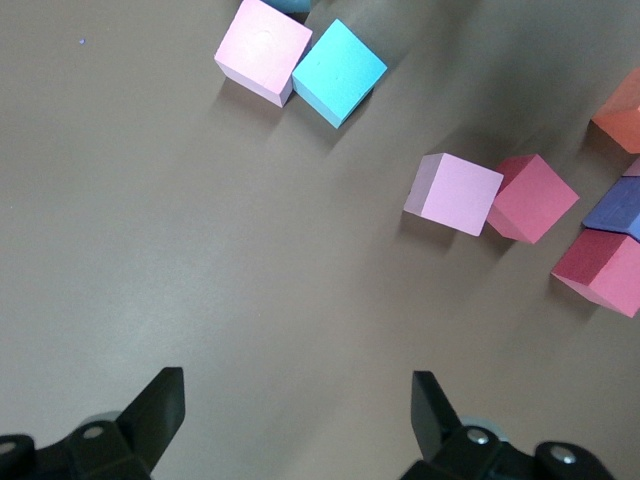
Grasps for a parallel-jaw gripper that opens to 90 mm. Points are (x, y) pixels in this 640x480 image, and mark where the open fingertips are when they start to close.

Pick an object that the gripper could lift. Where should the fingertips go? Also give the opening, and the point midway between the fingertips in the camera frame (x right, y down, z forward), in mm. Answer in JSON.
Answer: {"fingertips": [[458, 243], [483, 158]], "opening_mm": 85, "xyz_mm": [144, -42, 378]}

